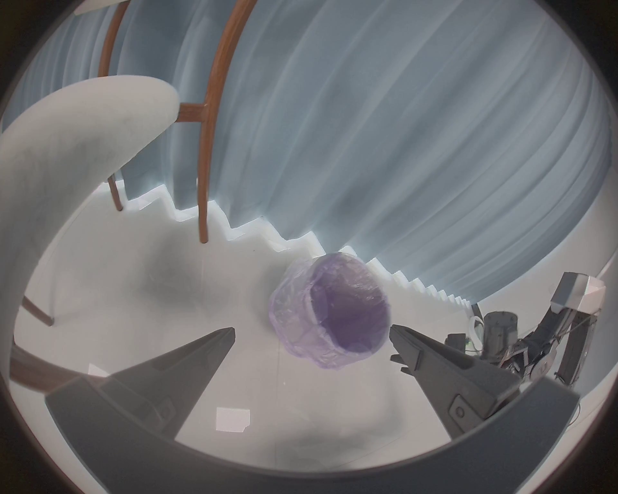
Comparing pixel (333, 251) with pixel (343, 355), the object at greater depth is pixel (333, 251).
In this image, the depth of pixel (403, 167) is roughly 41.1 centimetres.
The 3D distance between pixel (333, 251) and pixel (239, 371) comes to 54.6 centimetres.
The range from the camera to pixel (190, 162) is 39.8 centimetres.
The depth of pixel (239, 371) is 36.4 centimetres.
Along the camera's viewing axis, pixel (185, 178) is 41.8 centimetres out.
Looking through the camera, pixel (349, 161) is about 43.2 centimetres away.
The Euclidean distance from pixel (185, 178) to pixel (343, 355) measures 62.1 centimetres.
